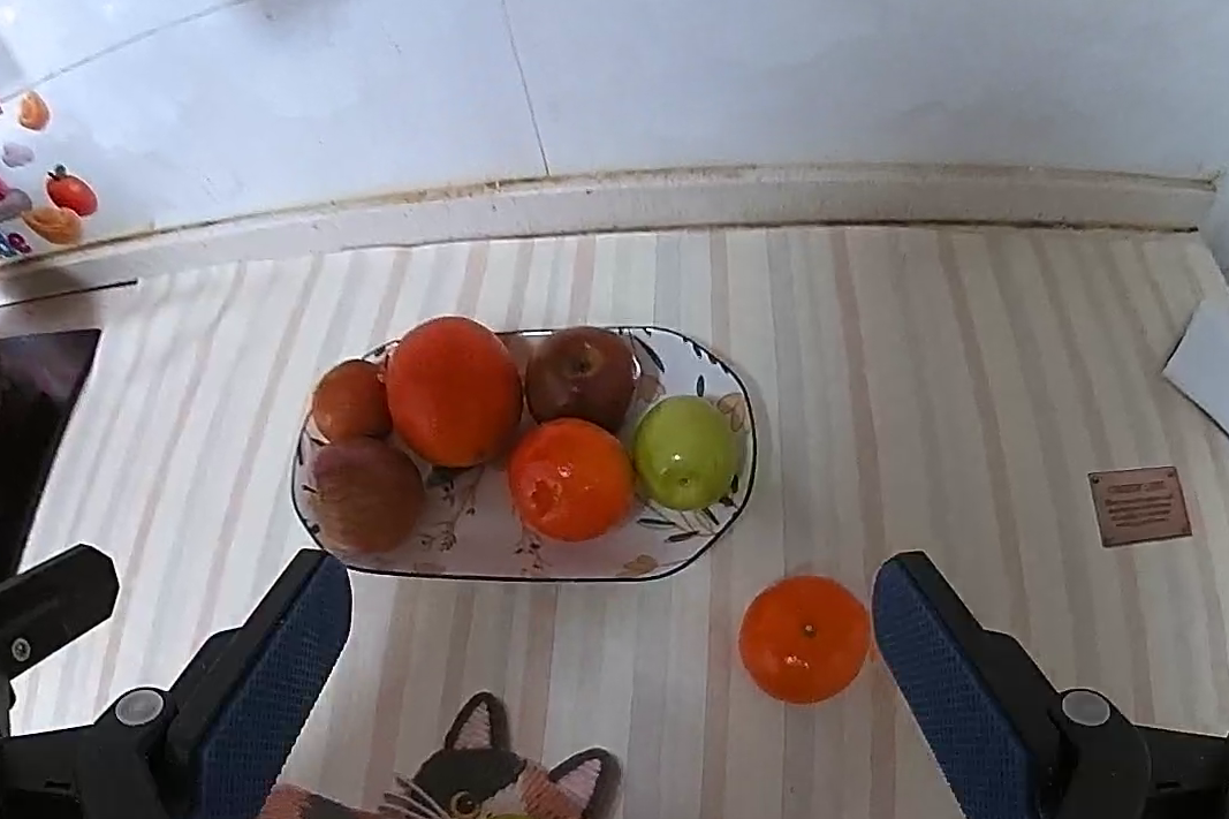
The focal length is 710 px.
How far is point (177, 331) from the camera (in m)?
0.530
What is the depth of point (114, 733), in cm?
6.1
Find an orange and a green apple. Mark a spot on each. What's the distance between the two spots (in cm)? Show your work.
Orange: at (571, 477), depth ≈ 34.4 cm
Green apple: at (681, 441), depth ≈ 34.8 cm
Gap in the image plane ≈ 5.6 cm
Depth gap = 34.8 − 34.4 = 0.4 cm
Distance = √(gap in the image plane² + depth gap²) = √(5.6² + 0.4²) = 5.6 cm
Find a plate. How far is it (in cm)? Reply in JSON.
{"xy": [470, 535], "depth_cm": 38.9}
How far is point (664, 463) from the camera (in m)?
0.347
